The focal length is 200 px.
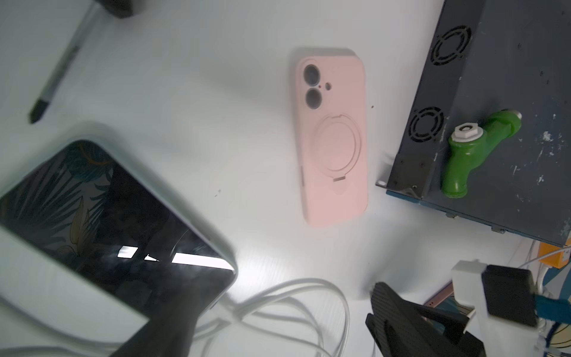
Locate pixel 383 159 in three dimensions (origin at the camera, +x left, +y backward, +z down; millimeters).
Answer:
(-115, -233, -19)

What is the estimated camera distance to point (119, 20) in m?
0.13

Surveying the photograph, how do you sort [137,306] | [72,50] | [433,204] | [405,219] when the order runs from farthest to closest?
1. [405,219]
2. [433,204]
3. [137,306]
4. [72,50]

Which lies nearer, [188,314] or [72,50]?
[188,314]

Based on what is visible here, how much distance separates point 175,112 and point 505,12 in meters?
0.33

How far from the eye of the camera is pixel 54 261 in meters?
0.13

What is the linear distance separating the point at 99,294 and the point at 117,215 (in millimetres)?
63

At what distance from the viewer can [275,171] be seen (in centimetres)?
18.5

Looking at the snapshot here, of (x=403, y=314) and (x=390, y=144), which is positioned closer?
(x=403, y=314)

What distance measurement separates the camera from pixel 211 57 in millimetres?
151

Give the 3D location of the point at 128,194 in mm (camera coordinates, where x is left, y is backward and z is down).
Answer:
(109, -138, 11)

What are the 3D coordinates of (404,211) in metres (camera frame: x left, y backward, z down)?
(-0.155, -0.261, 0.042)

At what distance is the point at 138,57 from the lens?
0.14 m

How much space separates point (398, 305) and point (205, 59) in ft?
0.59

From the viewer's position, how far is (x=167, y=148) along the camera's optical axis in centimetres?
15.0

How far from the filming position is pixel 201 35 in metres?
0.15

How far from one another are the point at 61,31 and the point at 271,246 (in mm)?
204

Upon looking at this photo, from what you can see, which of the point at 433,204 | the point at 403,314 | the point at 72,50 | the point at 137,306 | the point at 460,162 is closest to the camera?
the point at 403,314

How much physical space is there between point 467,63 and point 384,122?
8.6 centimetres

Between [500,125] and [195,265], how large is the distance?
0.31 metres

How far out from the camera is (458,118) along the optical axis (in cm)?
20.3

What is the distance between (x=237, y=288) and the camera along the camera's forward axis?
0.19 m

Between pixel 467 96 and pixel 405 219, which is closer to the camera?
pixel 467 96
